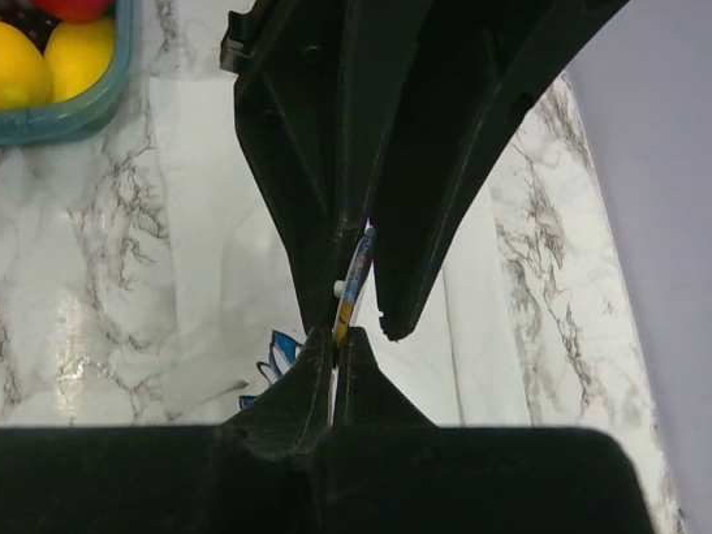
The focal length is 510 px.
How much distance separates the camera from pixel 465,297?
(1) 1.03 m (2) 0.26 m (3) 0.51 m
3
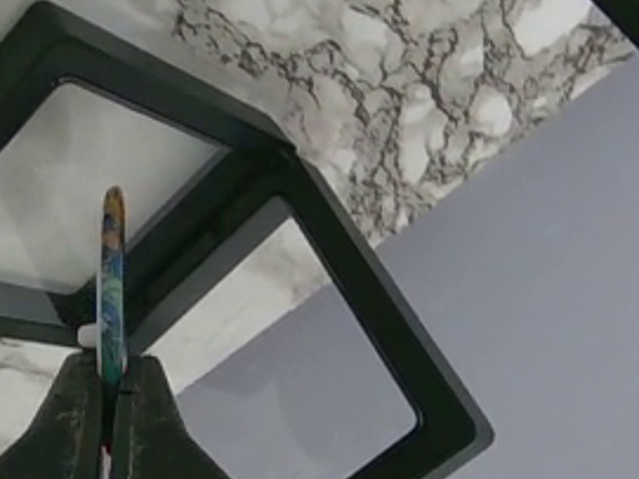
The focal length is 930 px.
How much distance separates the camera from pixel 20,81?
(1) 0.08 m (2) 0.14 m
2
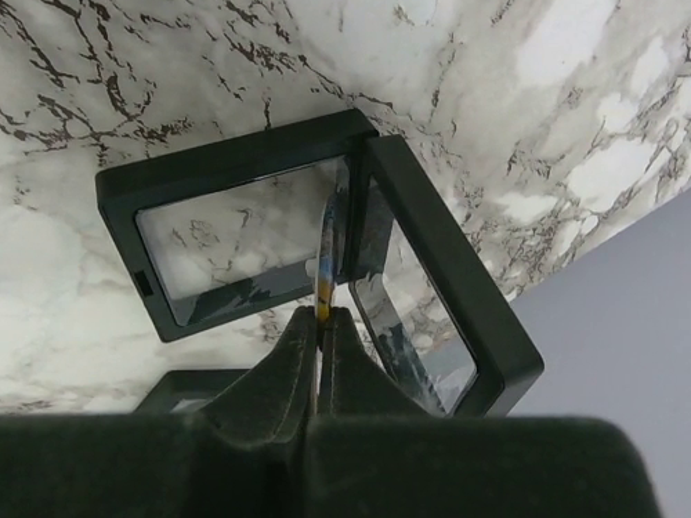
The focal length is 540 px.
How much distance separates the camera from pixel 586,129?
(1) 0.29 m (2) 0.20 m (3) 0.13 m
2
